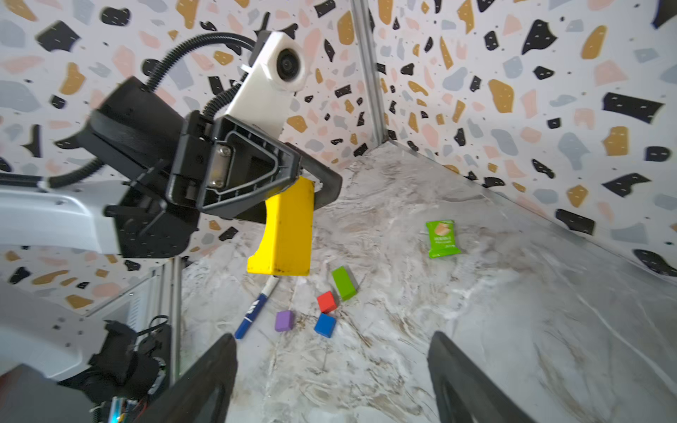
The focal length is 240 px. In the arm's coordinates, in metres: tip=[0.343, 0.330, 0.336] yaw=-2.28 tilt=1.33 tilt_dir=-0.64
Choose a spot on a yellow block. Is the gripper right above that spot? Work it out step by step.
Yellow block: at (280, 257)
Where the gripper would land: below the image
Error right in the image ≈ -0.030 m
Error up in the image ≈ 0.047 m
Image right, in the arm's axes = (cos(yaw), sin(yaw)) = (cos(-2.28), sin(-2.28)) = (-0.651, -0.759)
Image up, in the arm's axes = (-sin(yaw), cos(yaw)) = (0.759, -0.651)
Move = error right × image right + error up × image up = -0.030 × (-0.651, -0.759) + 0.047 × (0.759, -0.651) = (0.055, -0.008) m
Target = tip + move = (0.343, 0.330) + (0.055, -0.008) = (0.398, 0.322) m
Length of the move = √(0.055² + (-0.008)²) = 0.056 m
Lined up (within 0.02 m)? 0.056 ≥ 0.02, so no
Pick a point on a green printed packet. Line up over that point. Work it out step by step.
Green printed packet: at (440, 230)
Where the gripper would land: below the image
Error right in the image ≈ 0.145 m
Error up in the image ≈ 0.292 m
Image right, in the arm's axes = (cos(yaw), sin(yaw)) = (cos(-2.28), sin(-2.28)) = (-0.651, -0.759)
Image up, in the arm's axes = (-sin(yaw), cos(yaw)) = (0.759, -0.651)
Move = error right × image right + error up × image up = 0.145 × (-0.651, -0.759) + 0.292 × (0.759, -0.651) = (0.127, -0.300) m
Target = tip + move = (0.343, 0.330) + (0.127, -0.300) = (0.470, 0.030) m
Length of the move = √(0.127² + (-0.300)²) = 0.326 m
Lined up before the move (within 0.02 m)? 0.326 ≥ 0.02, so no
